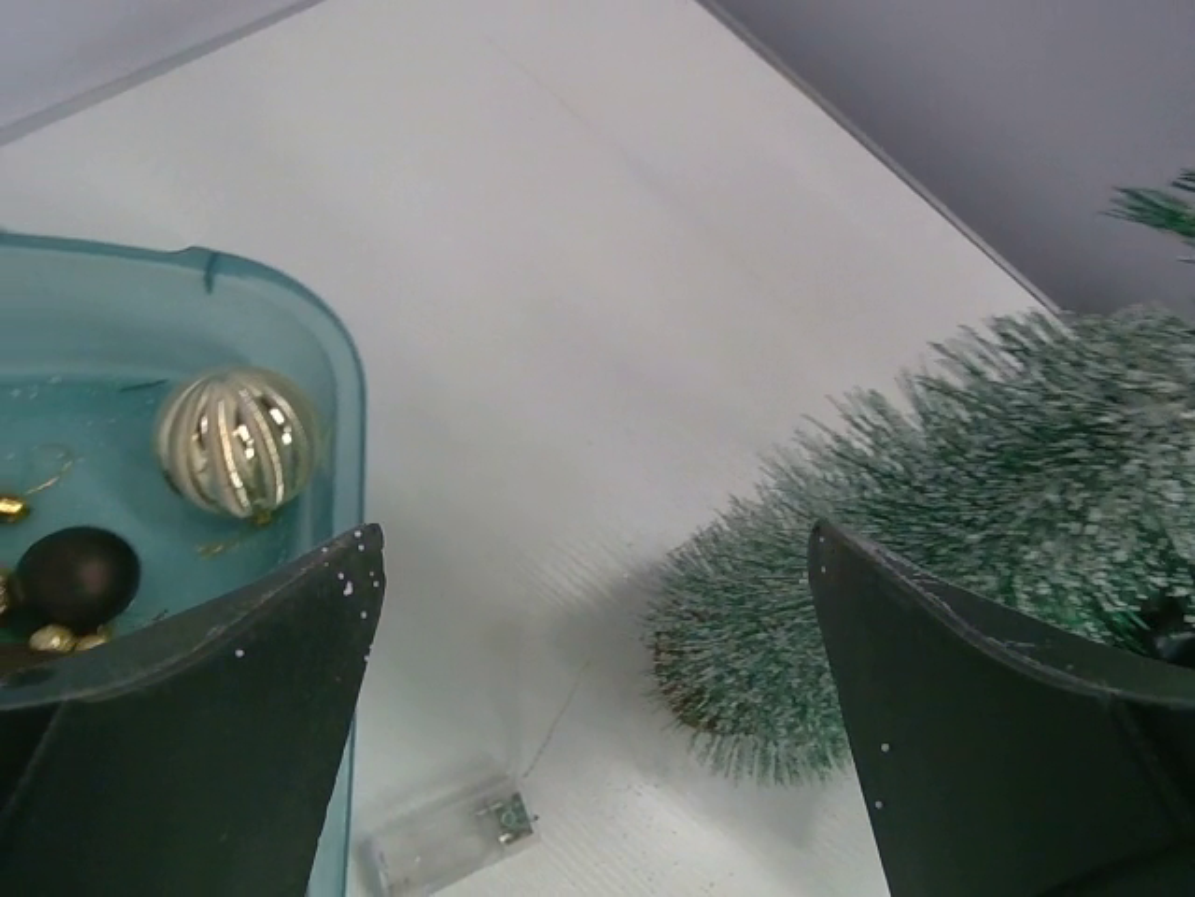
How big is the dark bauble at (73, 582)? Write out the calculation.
True size ≈ 4.3 cm
Opposite edges: (54, 622), (101, 529)
Size in the image = √((101 − 54)² + (622 − 529)²) = 104 px
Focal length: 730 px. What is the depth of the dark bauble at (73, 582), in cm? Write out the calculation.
Depth = focal length × true size ÷ size in the image = 730 × 4.3 ÷ 104 = 30.2 cm
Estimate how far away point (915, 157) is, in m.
0.75
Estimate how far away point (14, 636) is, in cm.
31.8
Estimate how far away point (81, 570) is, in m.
0.32
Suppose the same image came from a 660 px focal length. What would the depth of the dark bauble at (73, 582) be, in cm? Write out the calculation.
Depth = focal length × true size ÷ size in the image = 660 × 4.3 ÷ 104 = 27.3 cm
